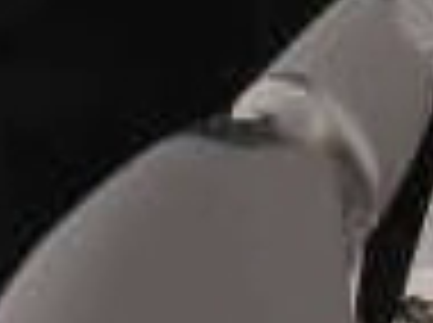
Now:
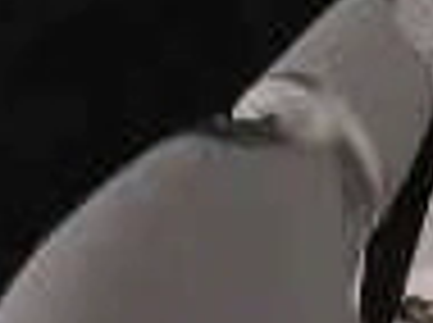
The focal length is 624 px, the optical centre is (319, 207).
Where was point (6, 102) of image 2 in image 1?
[10, 75]
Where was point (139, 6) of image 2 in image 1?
out of view
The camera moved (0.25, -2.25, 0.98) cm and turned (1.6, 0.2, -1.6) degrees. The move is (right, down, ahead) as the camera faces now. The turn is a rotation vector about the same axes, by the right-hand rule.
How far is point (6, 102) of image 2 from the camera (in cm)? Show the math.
In image 1: (10, 75)
Lens distortion: too large to triangulate
Depth by eye ≈ 84.4 cm
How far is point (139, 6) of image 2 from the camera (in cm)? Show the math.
In image 1: out of view, so can't triangulate
Depth by eye ≈ 80.6 cm
